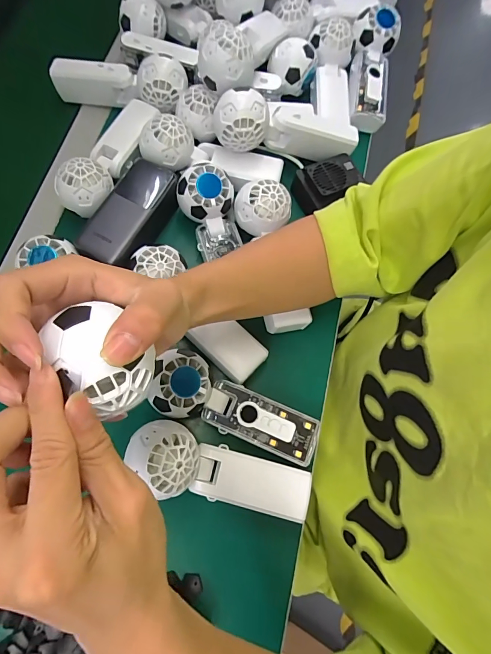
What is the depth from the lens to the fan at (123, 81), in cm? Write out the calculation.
Opposite edges: (52, 83), (186, 79)
Actual size parallel to the image plane ≈ 17.1 cm
Apparent size = √((186 − 52)² + (83 − 79)²) = 134 px
Focal length ≈ 370 px
Distance from the camera = focal length × actual size / apparent size = 370 × 17.1 / 134 = 47.2 cm
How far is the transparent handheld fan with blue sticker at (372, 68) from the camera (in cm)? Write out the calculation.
Opposite edges: (381, 3), (359, 131)
Actual size parallel to the image plane ≈ 17.1 cm
Apparent size = √((381 − 359)² + (131 − 3)²) = 130 px
Distance from the camera = focal length × actual size / apparent size = 370 × 17.1 / 130 = 48.7 cm
